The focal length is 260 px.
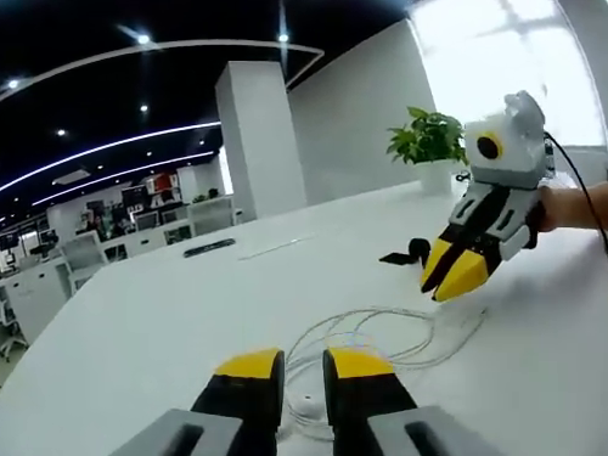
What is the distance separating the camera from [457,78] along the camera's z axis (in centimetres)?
180.8

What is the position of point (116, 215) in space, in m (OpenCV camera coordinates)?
(-3.529, -0.247, 3.898)

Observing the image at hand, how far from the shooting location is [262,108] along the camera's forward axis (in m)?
2.720

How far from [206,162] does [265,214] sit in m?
3.239

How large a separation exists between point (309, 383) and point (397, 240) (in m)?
0.345

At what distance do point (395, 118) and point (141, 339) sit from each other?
9.436 ft

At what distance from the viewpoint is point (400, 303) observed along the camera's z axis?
236 millimetres

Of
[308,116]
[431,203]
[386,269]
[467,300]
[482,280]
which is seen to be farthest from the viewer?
[308,116]

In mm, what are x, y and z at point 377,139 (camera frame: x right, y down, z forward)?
(858, -1033, 2787)

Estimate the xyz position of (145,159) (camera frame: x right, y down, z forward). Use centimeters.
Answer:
(-360.5, -157.3, 491.4)

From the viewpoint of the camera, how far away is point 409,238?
0.436m

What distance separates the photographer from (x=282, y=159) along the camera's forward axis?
9.415 feet

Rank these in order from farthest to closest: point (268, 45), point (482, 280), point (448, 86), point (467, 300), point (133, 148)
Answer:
1. point (133, 148)
2. point (268, 45)
3. point (448, 86)
4. point (467, 300)
5. point (482, 280)

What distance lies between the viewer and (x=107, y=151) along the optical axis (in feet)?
13.309

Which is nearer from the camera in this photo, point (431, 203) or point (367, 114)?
point (431, 203)

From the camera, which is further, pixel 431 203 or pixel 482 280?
pixel 431 203

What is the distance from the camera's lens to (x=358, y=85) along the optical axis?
9.048 feet

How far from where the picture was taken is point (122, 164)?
4.694 metres

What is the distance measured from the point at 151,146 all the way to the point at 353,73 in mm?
4388

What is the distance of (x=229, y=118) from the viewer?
278.3cm

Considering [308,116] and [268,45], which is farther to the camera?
[308,116]

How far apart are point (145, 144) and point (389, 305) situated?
5832mm

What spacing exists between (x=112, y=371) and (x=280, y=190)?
275.1 centimetres
